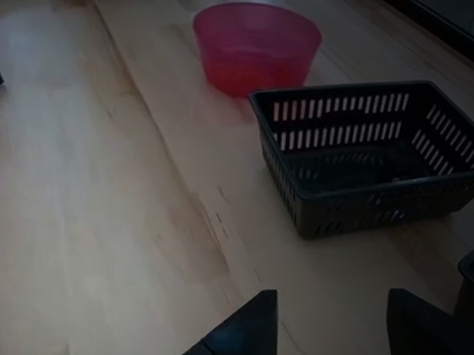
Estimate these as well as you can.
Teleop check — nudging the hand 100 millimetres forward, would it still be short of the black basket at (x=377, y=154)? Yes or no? Yes.
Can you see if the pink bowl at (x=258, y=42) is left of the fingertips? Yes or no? Yes.
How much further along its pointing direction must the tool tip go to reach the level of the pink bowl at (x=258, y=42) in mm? 374 millimetres.
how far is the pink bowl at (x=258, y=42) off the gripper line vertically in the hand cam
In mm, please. Up: 88 millimetres.
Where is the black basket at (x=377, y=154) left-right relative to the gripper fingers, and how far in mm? Right: 60 millimetres.
